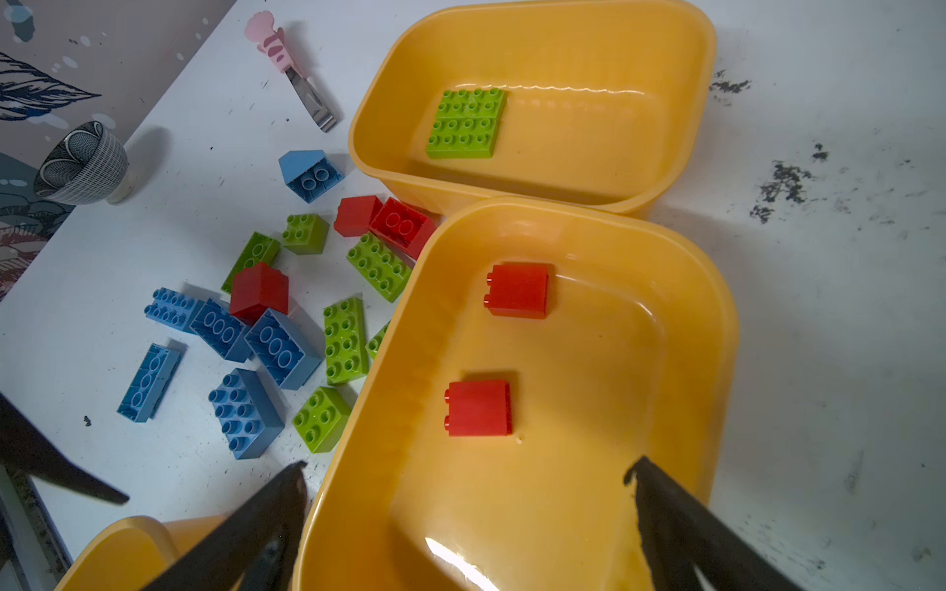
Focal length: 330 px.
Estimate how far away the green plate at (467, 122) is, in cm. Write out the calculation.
Actual size ≈ 7.1 cm
Edge pixels: (457, 158), (476, 88)
Apparent size = √((476 - 457)² + (158 - 88)²) = 73 px
Distance = focal length · actual size / apparent size = 330 · 7.1 / 73 = 32.1 cm
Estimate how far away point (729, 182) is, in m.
0.234
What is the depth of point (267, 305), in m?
0.291
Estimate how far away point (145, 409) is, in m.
0.309
